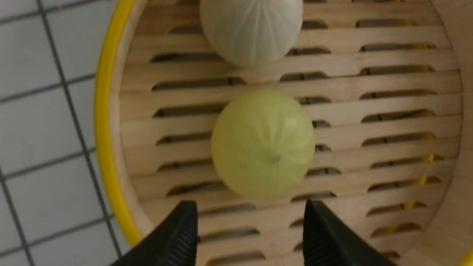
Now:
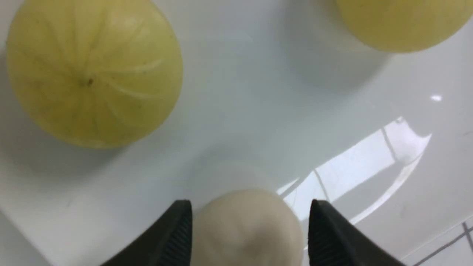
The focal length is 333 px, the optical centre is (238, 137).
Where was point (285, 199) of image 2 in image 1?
out of view
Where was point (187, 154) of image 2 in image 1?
out of view
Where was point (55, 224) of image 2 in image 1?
out of view
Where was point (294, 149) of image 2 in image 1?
out of view
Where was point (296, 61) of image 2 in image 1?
out of view
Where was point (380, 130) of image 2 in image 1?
out of view
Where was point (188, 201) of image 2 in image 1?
on the gripper
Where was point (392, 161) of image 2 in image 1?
out of view
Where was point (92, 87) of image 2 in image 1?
moved
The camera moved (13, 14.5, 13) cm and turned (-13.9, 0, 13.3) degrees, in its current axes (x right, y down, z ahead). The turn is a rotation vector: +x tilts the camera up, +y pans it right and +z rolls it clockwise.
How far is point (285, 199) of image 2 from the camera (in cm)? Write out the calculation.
Match in image 1: out of view, so can't triangulate
Estimated depth ~ 16.7 cm
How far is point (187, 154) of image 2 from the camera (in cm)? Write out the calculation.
Match in image 1: out of view, so can't triangulate
Estimated depth ~ 15.0 cm
